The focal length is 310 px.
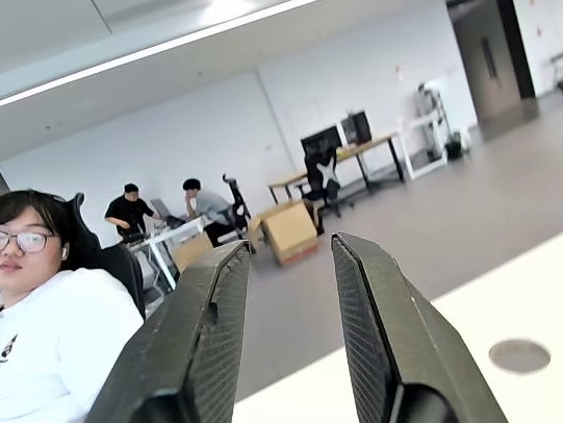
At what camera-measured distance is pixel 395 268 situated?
0.237ft

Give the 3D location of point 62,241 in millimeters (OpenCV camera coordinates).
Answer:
(-534, 73, 753)

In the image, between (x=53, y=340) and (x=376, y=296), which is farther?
(x=53, y=340)

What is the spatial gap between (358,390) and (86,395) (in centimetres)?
76.8

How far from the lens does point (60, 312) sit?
66.7cm

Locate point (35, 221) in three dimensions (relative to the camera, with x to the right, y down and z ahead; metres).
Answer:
(-0.567, 0.023, 0.714)

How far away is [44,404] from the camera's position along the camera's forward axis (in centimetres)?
61.0

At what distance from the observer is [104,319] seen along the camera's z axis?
0.673 metres

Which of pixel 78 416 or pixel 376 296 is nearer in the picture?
pixel 376 296

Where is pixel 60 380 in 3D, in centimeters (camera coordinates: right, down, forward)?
(-46.9, 35.9, 63.6)

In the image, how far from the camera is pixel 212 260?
7.8 centimetres

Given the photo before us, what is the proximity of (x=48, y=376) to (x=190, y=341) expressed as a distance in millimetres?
808

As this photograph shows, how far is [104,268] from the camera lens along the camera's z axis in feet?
2.657

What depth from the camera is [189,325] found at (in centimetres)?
5.8

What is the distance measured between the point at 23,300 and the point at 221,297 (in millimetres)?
869

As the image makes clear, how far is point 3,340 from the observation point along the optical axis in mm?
653

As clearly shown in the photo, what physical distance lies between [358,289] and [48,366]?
81.6 cm

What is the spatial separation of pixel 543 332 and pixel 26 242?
3.060 ft

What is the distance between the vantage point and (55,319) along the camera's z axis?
25.98 inches

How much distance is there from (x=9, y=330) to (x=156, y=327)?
862mm
